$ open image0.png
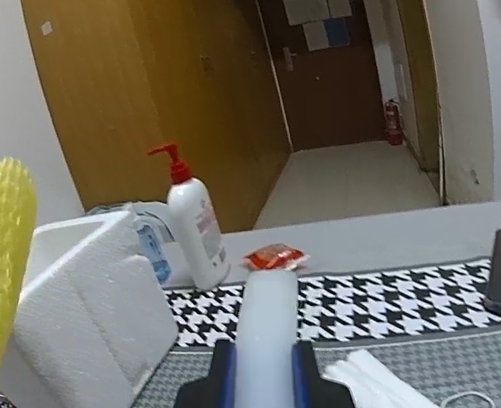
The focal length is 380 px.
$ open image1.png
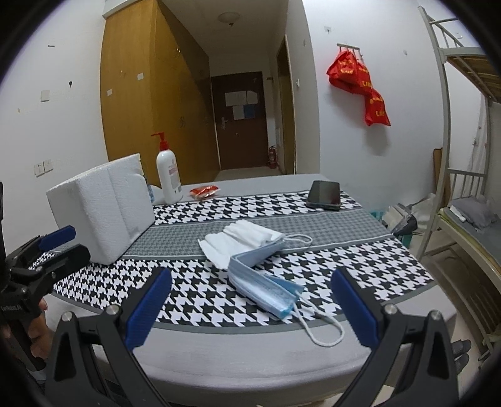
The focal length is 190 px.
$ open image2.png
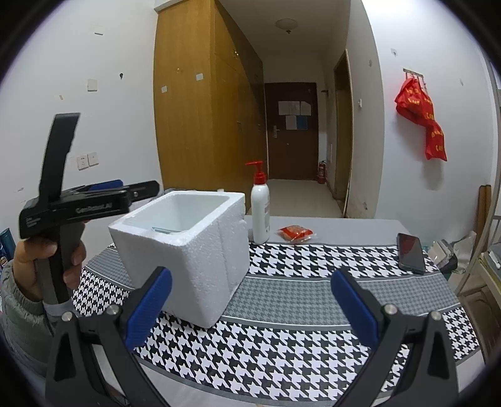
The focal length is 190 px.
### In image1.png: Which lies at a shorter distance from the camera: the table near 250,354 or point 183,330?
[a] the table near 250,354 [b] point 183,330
[a] the table near 250,354

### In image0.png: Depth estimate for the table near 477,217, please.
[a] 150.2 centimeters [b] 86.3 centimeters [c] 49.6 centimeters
[c] 49.6 centimeters

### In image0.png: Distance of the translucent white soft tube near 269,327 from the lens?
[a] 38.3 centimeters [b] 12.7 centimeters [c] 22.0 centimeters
[b] 12.7 centimeters

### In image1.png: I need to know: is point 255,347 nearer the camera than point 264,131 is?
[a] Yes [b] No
[a] Yes

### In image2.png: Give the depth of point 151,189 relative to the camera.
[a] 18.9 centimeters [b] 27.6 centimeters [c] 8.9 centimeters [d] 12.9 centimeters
[a] 18.9 centimeters

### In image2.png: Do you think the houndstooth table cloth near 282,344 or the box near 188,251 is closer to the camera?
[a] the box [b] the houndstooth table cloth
[a] the box

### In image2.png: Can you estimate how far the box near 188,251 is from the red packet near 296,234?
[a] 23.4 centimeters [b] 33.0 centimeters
[b] 33.0 centimeters

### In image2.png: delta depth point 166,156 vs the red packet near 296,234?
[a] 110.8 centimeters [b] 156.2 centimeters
[a] 110.8 centimeters

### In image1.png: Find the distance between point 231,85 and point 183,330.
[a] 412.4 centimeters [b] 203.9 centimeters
[a] 412.4 centimeters

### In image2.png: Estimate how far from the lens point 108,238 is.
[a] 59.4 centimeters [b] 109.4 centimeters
[b] 109.4 centimeters

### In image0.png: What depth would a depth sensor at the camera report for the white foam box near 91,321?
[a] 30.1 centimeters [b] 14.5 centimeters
[a] 30.1 centimeters

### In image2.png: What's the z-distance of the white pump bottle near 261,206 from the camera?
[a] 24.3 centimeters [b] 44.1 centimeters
[b] 44.1 centimeters

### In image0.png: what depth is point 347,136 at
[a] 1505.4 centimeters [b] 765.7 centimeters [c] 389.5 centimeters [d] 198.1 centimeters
[c] 389.5 centimeters

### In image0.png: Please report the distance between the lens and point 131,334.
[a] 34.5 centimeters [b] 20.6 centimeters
[a] 34.5 centimeters

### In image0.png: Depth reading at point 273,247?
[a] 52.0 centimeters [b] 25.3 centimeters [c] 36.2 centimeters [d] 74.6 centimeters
[a] 52.0 centimeters

